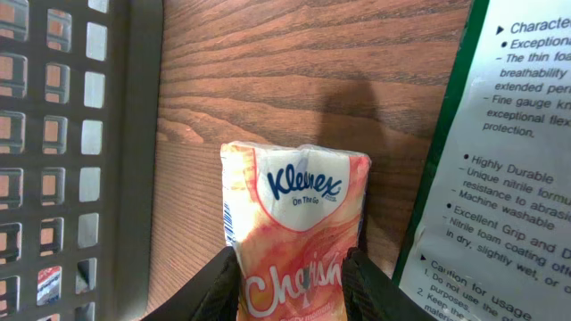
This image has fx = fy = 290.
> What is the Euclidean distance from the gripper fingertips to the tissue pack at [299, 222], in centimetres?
2.0
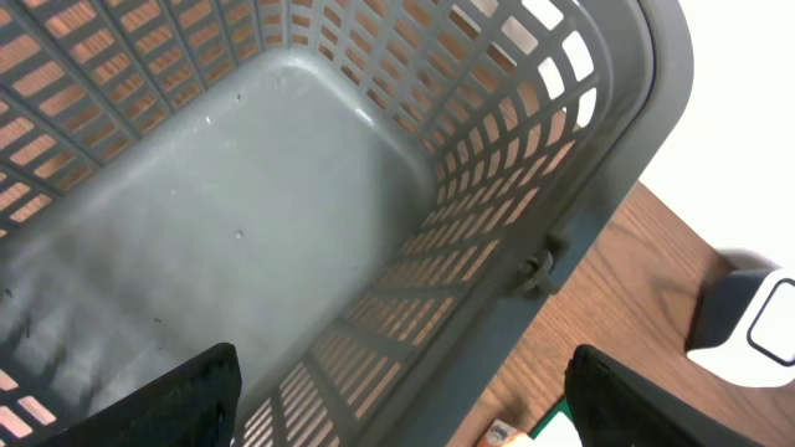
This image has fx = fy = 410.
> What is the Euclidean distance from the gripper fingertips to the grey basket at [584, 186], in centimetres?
10.0
